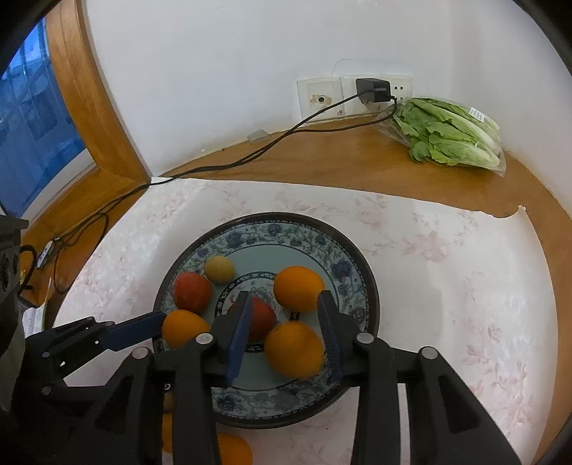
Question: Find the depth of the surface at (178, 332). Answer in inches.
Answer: 5.0 inches from the camera.

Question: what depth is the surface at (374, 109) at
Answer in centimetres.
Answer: 37.8 centimetres from the camera.

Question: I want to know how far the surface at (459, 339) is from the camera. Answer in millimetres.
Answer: Estimated at 111 millimetres.

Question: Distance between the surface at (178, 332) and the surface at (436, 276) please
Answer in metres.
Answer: Best guess: 0.198 metres.

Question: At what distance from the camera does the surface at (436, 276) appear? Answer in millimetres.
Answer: It's roughly 148 millimetres from the lens.

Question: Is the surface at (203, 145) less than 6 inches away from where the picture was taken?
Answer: no

